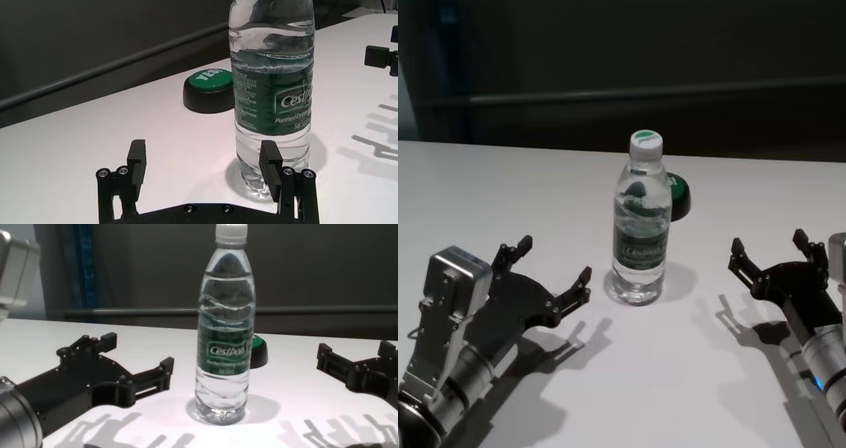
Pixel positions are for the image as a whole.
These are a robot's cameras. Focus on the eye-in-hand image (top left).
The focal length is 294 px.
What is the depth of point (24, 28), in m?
0.793
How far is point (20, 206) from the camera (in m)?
0.289
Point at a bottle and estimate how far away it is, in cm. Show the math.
Position in the image: (272, 40)
Endpoints: (230, 53), (314, 53)
Span in pixels = 314 - 230 = 84 px
True span ≈ 6.1 cm
Depth = focal length × true span / span in pixels = 294 × 6.1 / 84 = 21.3 cm
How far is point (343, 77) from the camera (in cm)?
44.6
